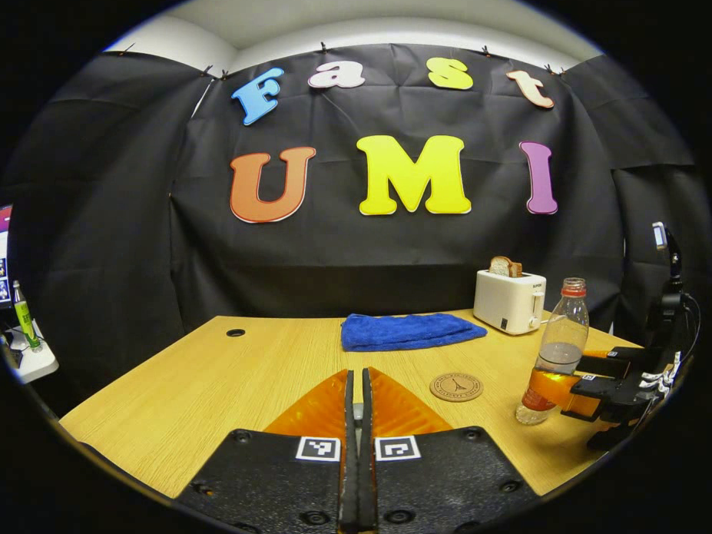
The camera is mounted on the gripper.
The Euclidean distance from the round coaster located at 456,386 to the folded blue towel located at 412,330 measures 20.2 centimetres.
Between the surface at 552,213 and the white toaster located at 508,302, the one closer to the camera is the white toaster located at 508,302.
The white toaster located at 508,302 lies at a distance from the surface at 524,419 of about 34.0 centimetres.
